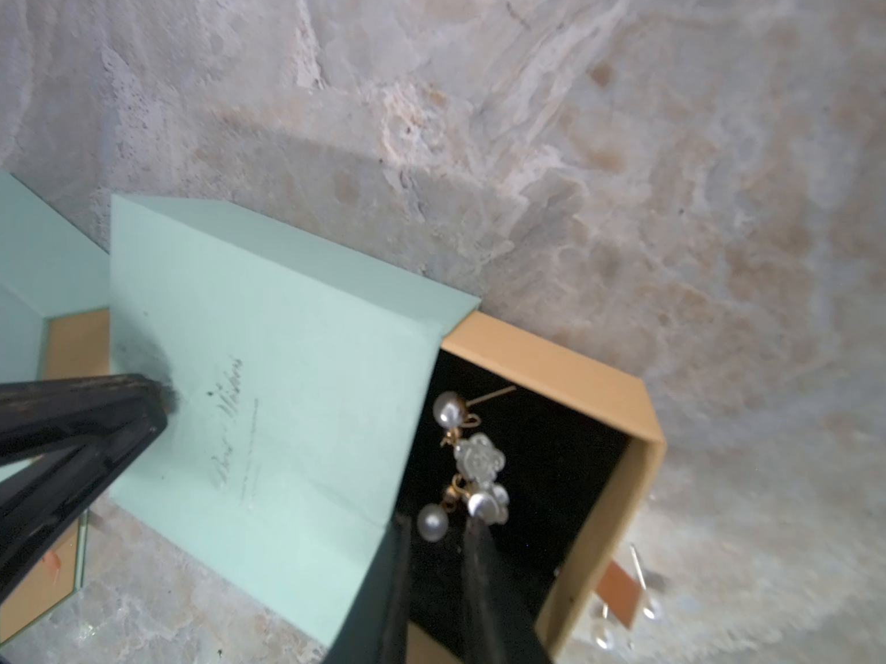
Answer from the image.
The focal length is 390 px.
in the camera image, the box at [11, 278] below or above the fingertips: above
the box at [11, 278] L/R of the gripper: left
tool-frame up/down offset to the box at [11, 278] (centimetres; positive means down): -4.5
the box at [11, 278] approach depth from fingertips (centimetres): 5.0
